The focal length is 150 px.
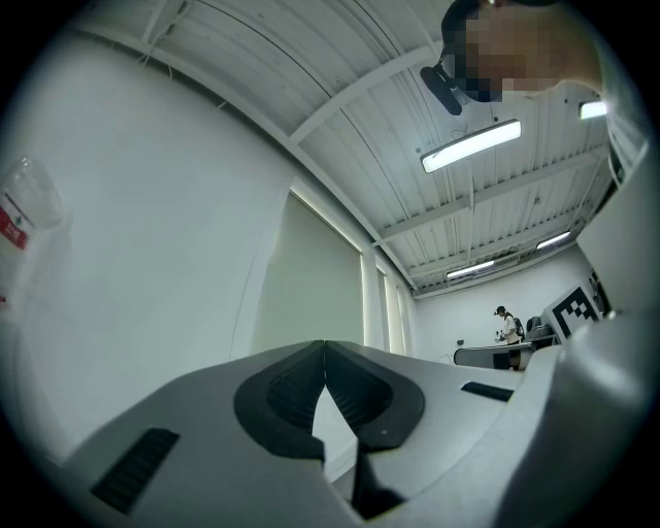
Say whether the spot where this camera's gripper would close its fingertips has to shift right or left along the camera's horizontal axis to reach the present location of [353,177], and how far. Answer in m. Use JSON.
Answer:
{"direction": "right", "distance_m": 0.299}

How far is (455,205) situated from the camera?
1.78 meters

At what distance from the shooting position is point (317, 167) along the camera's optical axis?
1.43 m

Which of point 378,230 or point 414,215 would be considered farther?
point 378,230

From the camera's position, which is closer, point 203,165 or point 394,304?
point 203,165

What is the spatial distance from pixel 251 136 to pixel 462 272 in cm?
440.7

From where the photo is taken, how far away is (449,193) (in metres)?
1.73

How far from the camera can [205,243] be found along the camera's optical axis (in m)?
0.65

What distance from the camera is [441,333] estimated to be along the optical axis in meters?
3.55

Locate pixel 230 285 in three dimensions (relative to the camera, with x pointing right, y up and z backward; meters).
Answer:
(-0.482, -0.103, -0.697)

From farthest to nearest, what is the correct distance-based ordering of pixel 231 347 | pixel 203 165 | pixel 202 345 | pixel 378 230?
pixel 378 230, pixel 203 165, pixel 231 347, pixel 202 345

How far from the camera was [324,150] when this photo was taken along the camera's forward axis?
141.4cm

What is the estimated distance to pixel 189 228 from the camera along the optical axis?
594mm

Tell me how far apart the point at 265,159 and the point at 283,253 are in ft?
2.78

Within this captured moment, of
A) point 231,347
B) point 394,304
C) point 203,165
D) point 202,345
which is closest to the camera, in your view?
point 202,345

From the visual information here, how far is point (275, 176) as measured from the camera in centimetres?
119.3

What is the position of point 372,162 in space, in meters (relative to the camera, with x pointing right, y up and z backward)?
(0.504, 1.140, -1.512)

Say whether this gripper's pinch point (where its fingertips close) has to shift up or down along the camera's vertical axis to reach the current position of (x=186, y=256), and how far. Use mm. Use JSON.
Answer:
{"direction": "up", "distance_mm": 91}

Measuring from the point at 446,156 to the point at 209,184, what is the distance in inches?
74.46

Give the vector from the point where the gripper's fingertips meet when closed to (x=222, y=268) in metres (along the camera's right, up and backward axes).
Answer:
(-0.531, 0.033, -0.578)

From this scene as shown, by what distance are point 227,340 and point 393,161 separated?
2.11m

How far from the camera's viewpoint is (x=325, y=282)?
1569 millimetres

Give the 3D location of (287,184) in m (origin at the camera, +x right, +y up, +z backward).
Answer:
(-0.362, 0.727, -1.285)

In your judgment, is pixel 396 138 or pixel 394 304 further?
pixel 394 304

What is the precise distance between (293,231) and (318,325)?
885 millimetres

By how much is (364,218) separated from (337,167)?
740mm

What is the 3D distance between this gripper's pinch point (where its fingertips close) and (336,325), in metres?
1.50
